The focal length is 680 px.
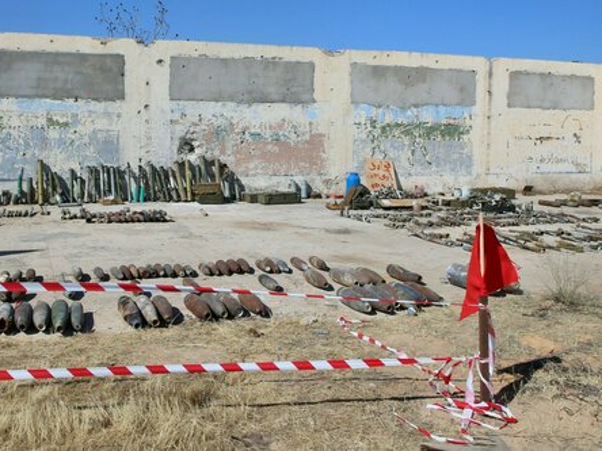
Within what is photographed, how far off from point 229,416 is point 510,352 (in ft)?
8.64

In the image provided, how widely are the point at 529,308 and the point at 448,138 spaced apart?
1552 cm

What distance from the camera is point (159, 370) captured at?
14.0ft

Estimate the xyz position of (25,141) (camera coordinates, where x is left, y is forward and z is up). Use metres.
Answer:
(7.31, 17.68, 2.23)

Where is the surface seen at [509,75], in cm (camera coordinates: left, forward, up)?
(-692, 2267, 501)

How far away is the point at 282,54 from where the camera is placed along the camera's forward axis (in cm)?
1990

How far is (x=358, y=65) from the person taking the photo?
68.1 ft

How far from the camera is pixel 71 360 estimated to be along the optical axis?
518cm

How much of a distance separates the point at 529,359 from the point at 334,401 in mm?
1886

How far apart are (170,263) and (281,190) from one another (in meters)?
11.2

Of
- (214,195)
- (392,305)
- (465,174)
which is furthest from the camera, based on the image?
(465,174)

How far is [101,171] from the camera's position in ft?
60.5

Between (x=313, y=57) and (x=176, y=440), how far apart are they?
17578 millimetres

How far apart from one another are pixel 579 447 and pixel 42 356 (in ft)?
12.7

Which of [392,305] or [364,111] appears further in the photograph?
[364,111]

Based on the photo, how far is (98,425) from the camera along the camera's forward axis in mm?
3924

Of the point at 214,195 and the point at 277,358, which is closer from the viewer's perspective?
the point at 277,358

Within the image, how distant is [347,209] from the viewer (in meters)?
16.1

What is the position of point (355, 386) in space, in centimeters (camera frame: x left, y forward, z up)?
(-38, 475, -113)

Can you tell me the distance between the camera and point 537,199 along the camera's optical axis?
21.1m

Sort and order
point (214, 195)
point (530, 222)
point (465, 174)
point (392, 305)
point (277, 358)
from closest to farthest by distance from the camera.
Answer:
1. point (277, 358)
2. point (392, 305)
3. point (530, 222)
4. point (214, 195)
5. point (465, 174)

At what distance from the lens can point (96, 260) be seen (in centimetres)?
932

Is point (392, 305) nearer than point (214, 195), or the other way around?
point (392, 305)
